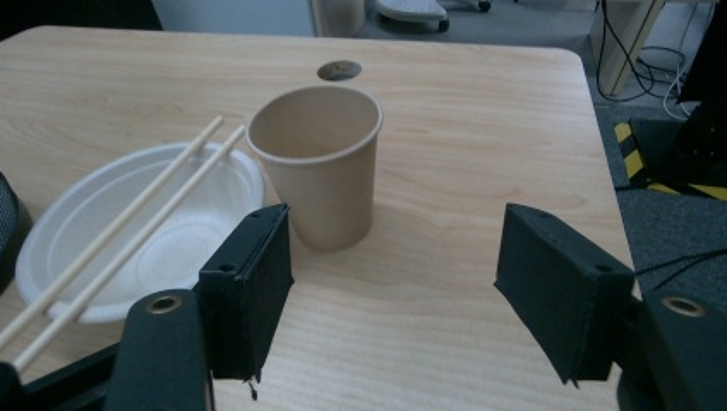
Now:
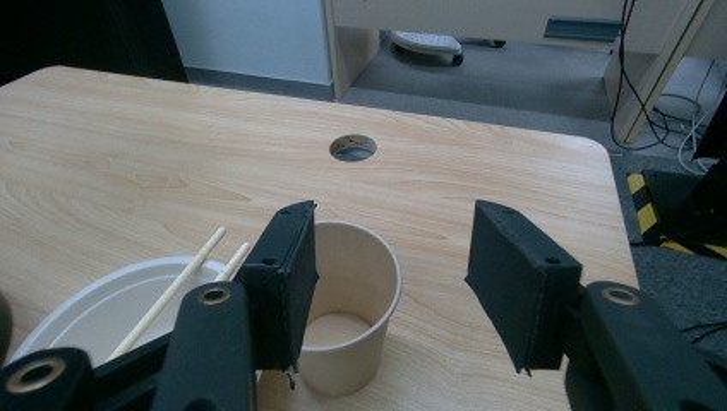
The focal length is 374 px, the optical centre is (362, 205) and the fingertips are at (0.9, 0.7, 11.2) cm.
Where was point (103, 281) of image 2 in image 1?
[100, 171]
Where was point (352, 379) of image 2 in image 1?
[344, 232]
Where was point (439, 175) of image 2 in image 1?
[422, 86]
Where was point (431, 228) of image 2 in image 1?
[415, 125]
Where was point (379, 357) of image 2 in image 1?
[371, 218]
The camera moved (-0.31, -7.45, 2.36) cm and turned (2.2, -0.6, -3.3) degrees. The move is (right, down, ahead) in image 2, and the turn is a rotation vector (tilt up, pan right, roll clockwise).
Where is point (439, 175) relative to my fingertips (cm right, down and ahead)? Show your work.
Match in image 1: (422, 86)
Lens distortion: small
With the camera's turn undone = (422, 86) rotated by (-2.2, 0.6, 3.3) degrees = (432, 105)
Disparity in y = 105 − 175 = -70 px
Pixels from centre = 105 − 205 = -100 px
Depth = (focal length × move down − pixels from centre × move ahead) ÷ disparity = (374 × (-7.45) − (-100) × 2.36) ÷ (-70) = (-2786.3 − (-236)) ÷ (-70) = -2550.3 ÷ (-70) = 36.4 cm
Right of the camera = (x − centre x) × depth ÷ focal length = (439 − 362) × 36.4 ÷ 374 = 7.5 cm
Down from the camera = (y − centre y) × depth ÷ focal length = (175 − 205) × 36.4 ÷ 374 = -2.9 cm
From the fingertips = (right, down, depth) − fingertips = (7.5, -2.9, 36.4) − (0.9, 0.7, 11.2) = (6.6, -3.6, 25.2) cm
Between the fingers? no
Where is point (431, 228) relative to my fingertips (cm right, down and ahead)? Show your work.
Match in image 1: (415, 125)
Lens distortion: small
With the camera's turn undone = (415, 125) rotated by (-2.2, 0.6, 3.3) degrees = (423, 143)
Disparity in y = 143 − 228 = -85 px
Pixels from centre = 143 − 205 = -62 px
Depth = (focal length × move down − pixels from centre × move ahead) ÷ disparity = (374 × (-7.45) − (-62) × 2.36) ÷ (-85) = (-2786.3 − (-146.32)) ÷ (-85) = -2639.98 ÷ (-85) = 31.1 cm
Right of the camera = (x − centre x) × depth ÷ focal length = (431 − 362) × 31.1 ÷ 374 = 5.7 cm
Down from the camera = (y − centre y) × depth ÷ focal length = (228 − 205) × 31.1 ÷ 374 = 1.9 cm
From the fingertips = (right, down, depth) − fingertips = (5.7, 1.9, 31.1) − (0.9, 0.7, 11.2) = (4.8, 1.2, 19.9) cm
Between the fingers? no
